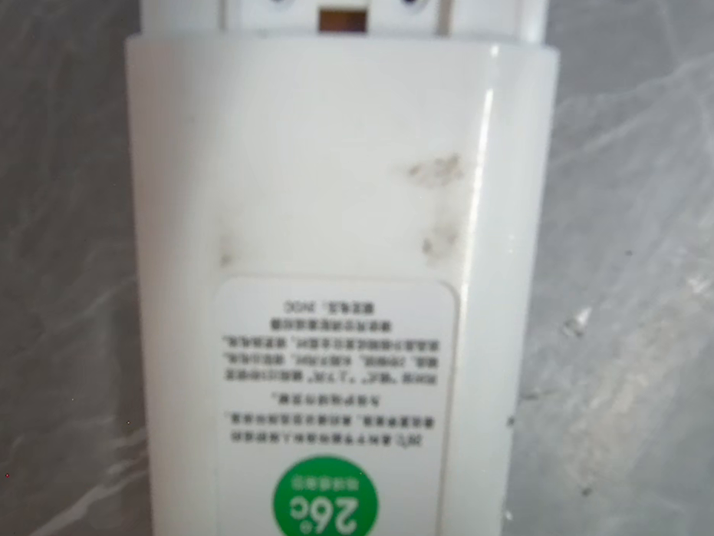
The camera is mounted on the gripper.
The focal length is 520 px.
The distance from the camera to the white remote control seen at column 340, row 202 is 0.07 m.
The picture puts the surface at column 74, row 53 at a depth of 0.08 m.
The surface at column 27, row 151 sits 0.09 m from the camera.
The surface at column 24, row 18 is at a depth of 0.08 m.
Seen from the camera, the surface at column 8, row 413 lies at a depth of 0.10 m.
